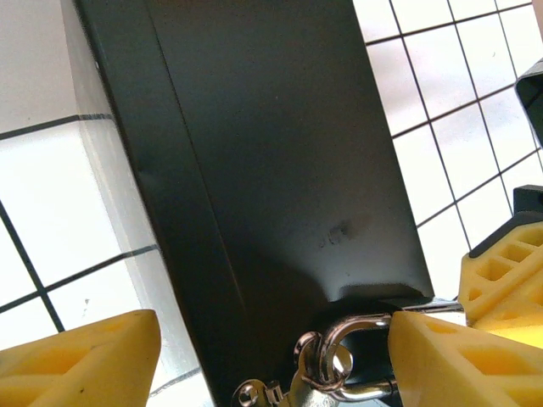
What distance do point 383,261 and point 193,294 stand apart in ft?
0.207

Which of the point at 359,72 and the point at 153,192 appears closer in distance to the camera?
the point at 153,192

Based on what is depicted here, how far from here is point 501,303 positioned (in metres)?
0.116

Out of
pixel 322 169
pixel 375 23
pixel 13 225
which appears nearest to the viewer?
pixel 322 169

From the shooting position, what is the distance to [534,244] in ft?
0.451

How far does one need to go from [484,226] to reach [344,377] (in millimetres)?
409

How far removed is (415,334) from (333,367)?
25 millimetres

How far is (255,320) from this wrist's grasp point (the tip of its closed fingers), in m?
0.011

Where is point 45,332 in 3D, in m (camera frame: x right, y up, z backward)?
(-0.144, -0.082, -0.214)

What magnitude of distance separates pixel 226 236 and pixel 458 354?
56 millimetres

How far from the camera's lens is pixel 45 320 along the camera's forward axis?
8.42 inches

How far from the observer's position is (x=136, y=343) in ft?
0.261

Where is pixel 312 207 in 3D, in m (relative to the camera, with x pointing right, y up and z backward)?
(0.013, -0.001, -0.099)

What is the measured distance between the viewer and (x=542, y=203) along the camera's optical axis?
0.523ft

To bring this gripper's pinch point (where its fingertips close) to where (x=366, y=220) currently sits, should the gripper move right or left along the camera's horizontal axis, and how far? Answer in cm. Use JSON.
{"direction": "right", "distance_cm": 3.0}

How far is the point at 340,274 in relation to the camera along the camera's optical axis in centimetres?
10.1

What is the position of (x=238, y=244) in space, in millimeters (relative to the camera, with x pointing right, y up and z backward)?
(-8, -10, -85)

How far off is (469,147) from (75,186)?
16.72 inches

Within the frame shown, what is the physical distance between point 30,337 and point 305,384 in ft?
0.669

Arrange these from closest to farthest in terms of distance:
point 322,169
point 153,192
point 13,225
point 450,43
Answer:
point 153,192
point 322,169
point 13,225
point 450,43

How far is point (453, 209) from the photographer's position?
1.283ft

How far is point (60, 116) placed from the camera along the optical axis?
22.3 centimetres

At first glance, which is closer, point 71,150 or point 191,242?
point 191,242

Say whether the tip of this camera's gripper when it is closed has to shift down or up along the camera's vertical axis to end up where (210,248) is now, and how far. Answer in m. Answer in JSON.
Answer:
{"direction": "up", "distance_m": 0.024}

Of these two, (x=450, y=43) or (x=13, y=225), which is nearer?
(x=13, y=225)

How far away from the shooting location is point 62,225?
221mm

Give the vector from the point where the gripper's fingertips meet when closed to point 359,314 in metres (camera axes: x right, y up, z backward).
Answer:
(0.025, 0.002, -0.005)
